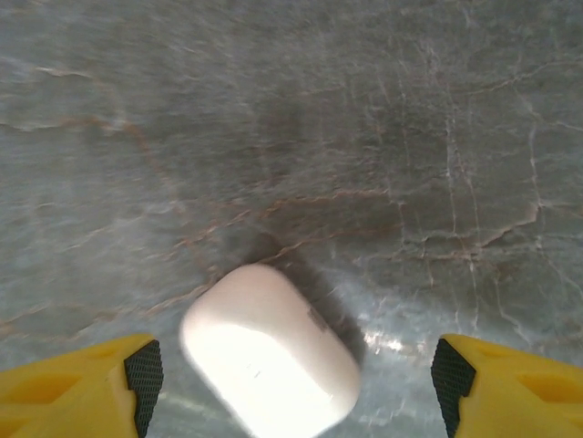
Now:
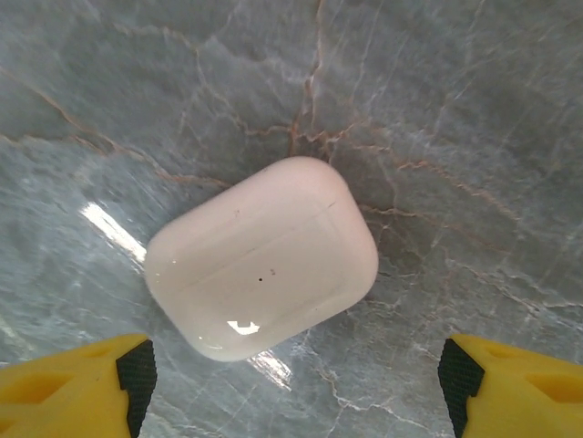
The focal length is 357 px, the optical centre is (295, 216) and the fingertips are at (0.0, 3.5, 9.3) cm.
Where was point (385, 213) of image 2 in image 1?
[280, 255]
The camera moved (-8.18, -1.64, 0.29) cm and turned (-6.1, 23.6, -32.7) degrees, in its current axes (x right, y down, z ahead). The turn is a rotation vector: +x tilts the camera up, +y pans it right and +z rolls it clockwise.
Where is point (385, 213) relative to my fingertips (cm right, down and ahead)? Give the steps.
Same point in image 1: (280, 255)
Lens distortion: small
With the camera's turn undone = (280, 255) rotated by (6.1, -23.6, 32.7) degrees = (119, 160)
Parallax in x = 119 - 385 = -266 px
Pixels from centre = 119 - 295 = -176 px
Depth = (focal length · move right - pixels from centre · move ahead) / parallax = (357 · (-8.18) - (-176) · 0.29) / (-266) = (-2920.26 - (-51.04)) / (-266) = -2869.22 / (-266) = 10.8 cm
Right of the camera = (x - centre x) · depth / focal length = (385 - 295) · 10.8 / 357 = 2.7 cm
Down from the camera = (y - centre y) · depth / focal length = (213 - 216) · 10.8 / 357 = -0.1 cm
From the fingertips = (right, down, depth) - fingertips = (2.7, -0.1, 10.8) - (0.0, 3.5, 9.3) = (2.7, -3.6, 1.5) cm
Between the fingers? no
